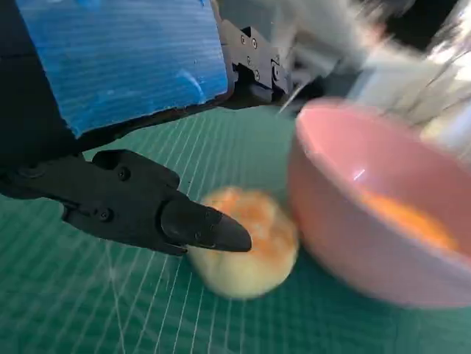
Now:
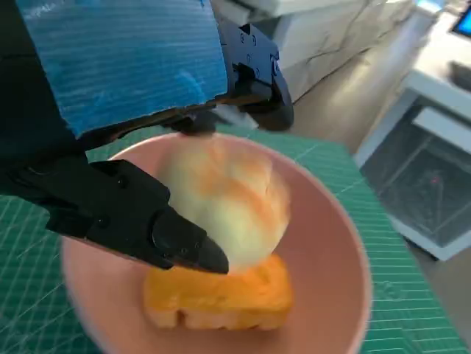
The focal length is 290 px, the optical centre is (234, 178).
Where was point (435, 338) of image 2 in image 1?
out of view
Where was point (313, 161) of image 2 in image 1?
hidden
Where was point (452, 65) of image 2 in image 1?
out of view
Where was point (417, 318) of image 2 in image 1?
out of view
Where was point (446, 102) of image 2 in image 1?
out of view
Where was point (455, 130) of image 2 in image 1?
out of view
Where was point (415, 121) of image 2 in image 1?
out of view
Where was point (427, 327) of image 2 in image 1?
out of view
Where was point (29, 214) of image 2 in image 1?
[198, 156]
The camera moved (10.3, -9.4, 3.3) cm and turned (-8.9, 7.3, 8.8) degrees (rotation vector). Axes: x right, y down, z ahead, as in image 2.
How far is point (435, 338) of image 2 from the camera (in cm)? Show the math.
Match in image 1: out of view, so can't triangulate
Estimated depth ≈ 29.1 cm
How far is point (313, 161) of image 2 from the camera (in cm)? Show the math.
Match in image 1: hidden, so can't triangulate
Estimated depth ≈ 45.8 cm
